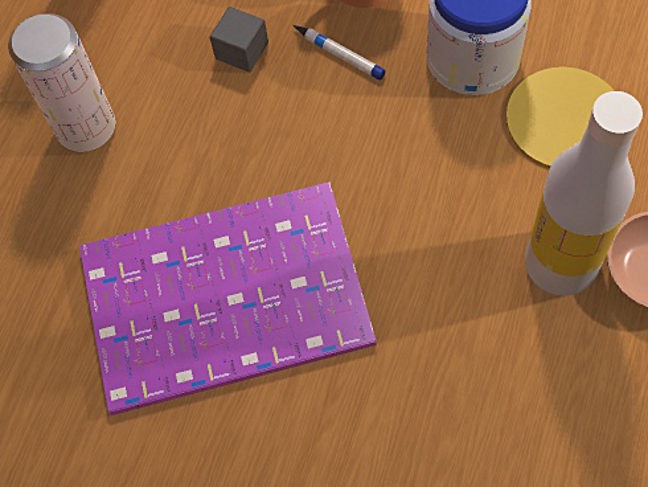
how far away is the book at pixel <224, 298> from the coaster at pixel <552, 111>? roughly 12.8 inches
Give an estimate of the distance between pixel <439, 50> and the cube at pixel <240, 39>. roughly 6.9 inches
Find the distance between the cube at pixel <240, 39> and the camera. roughly 36.1 inches
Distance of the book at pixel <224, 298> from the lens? roughly 33.3 inches
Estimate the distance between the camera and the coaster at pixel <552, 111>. roughly 35.7 inches
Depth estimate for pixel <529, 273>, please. roughly 33.3 inches
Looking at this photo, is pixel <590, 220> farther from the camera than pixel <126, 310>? no
